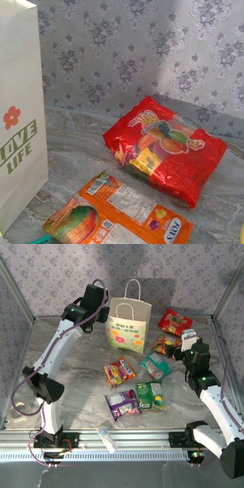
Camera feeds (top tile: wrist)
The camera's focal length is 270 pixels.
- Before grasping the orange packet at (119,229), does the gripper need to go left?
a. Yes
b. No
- b
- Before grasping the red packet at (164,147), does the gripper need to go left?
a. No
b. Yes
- a
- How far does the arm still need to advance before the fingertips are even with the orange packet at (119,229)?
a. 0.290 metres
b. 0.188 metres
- b
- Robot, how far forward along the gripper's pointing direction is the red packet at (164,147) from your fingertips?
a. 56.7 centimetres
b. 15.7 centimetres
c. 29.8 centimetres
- c
